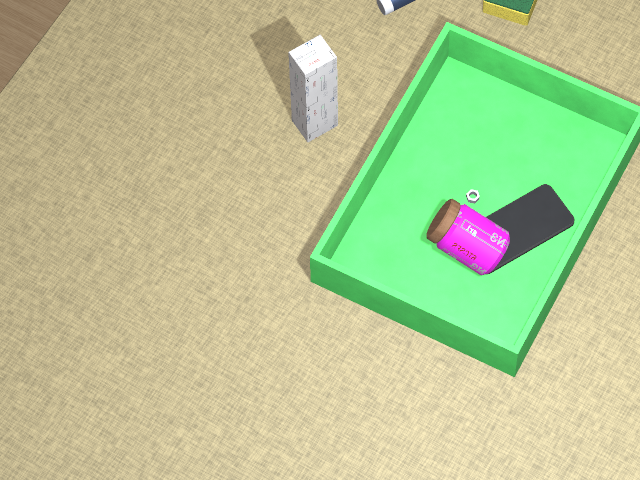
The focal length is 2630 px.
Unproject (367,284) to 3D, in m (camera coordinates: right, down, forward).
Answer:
(0.061, 0.058, 3.406)

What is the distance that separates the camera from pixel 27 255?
351.3cm

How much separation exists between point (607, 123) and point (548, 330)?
316 mm

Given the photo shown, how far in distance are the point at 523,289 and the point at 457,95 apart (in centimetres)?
30.5

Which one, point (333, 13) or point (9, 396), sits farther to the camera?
point (333, 13)

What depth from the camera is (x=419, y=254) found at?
3.503 meters

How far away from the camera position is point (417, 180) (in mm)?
3552

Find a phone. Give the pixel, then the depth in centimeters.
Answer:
[531,221], 351.3 centimeters

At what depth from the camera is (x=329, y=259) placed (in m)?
3.421

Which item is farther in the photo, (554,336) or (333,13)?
(333,13)

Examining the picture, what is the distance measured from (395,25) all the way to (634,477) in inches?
28.96

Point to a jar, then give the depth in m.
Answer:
[468,237], 3.417 m

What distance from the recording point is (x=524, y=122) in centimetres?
358.9

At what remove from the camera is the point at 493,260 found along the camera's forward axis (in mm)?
3425

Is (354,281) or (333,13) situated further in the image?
(333,13)

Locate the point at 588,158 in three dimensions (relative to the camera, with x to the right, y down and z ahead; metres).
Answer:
(0.364, -0.110, 3.563)

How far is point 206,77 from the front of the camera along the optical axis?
363.0 centimetres

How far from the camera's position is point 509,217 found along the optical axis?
11.535 feet

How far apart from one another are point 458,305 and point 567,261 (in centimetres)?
15.9
